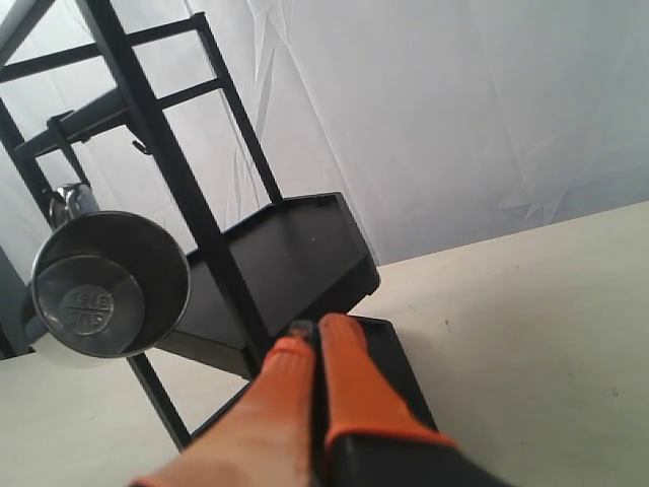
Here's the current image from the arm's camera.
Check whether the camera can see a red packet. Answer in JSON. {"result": false}
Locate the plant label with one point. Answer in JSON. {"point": null}
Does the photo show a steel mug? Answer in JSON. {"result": true}
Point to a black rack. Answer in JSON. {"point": [289, 249]}
